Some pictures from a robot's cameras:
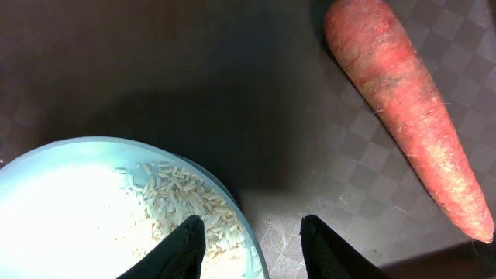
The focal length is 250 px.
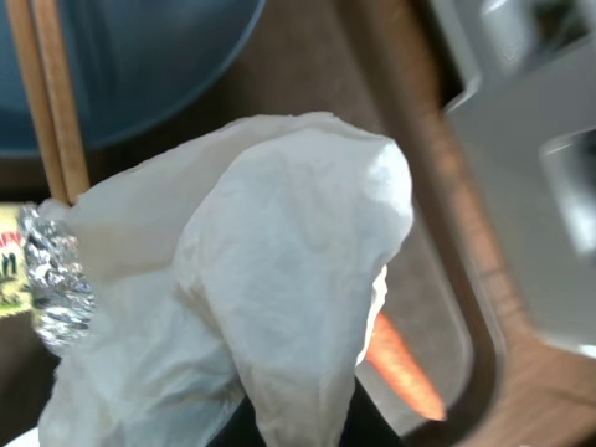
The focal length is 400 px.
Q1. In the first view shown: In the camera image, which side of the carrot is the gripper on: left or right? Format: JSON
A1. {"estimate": "left"}

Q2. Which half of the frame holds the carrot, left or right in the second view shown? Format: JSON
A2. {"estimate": "right"}

